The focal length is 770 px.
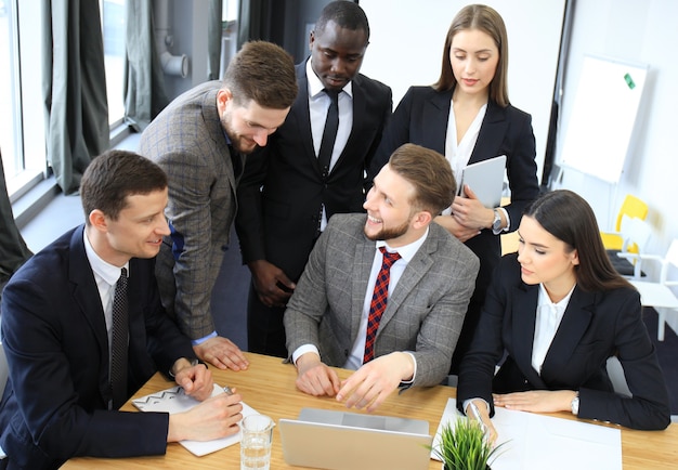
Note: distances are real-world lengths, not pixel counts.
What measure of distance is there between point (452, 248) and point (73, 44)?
2.56 meters

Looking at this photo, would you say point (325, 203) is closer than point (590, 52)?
Yes

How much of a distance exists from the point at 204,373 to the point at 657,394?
135cm

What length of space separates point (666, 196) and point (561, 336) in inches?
155

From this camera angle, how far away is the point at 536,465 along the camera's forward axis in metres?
2.06

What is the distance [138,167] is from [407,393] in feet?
3.45

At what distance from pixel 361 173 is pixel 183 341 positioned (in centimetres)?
117

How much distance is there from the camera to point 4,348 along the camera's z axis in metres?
1.99

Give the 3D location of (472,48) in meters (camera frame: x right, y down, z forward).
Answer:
(0.47, -0.65, 2.69)

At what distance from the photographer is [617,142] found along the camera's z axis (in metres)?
6.68

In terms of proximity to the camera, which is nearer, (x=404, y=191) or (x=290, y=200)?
(x=404, y=191)

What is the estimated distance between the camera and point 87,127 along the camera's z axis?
440cm

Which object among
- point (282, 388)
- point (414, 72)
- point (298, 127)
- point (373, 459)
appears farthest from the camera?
point (414, 72)

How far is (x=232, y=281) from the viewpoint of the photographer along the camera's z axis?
18.4ft

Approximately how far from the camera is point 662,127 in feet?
20.2

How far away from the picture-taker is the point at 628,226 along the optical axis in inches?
222

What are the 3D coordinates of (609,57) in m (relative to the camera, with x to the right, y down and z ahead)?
(2.43, -1.59, 6.94)

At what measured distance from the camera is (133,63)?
5.75m

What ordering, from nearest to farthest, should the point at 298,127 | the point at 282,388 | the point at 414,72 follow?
the point at 282,388
the point at 298,127
the point at 414,72

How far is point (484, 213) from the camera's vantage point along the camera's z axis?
9.24 ft

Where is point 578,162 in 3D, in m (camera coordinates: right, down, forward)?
(2.25, -0.67, 7.23)

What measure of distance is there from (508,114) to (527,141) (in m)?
0.14

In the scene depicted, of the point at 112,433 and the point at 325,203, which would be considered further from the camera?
the point at 325,203
